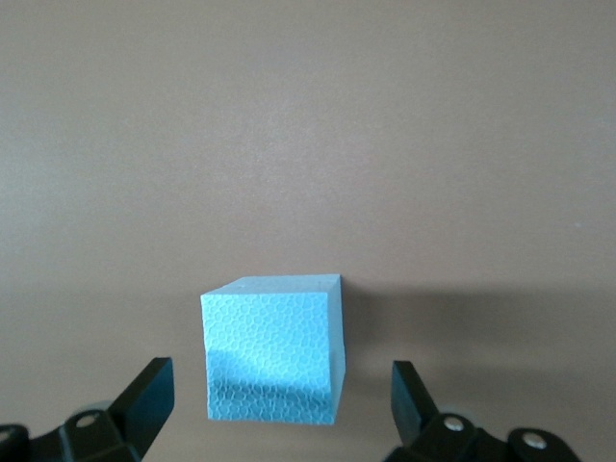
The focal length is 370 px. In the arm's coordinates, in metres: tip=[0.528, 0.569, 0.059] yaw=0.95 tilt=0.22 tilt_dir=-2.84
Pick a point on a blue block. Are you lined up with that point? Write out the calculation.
Blue block: pixel (272, 327)
Spot straight below the gripper: (287, 365)
Gap right in the image ≈ -0.006 m
Gap up in the image ≈ 0.018 m
Image right, in the arm's axes = (cos(yaw), sin(yaw)) = (cos(0.95), sin(0.95)) = (0.582, 0.813)
Image up, in the arm's axes = (-sin(yaw), cos(yaw)) = (-0.813, 0.582)
Move = gap right · image right + gap up · image up = -0.006 · (0.582, 0.813) + 0.018 · (-0.813, 0.582) = (-0.018, 0.006) m
Target = tip + move = (0.528, 0.569) + (-0.018, 0.006) = (0.510, 0.575) m
Distance to move = √((-0.018)² + 0.006²) = 0.019 m
Lined up (within 0.02 m)? 0.019 < 0.02, so yes
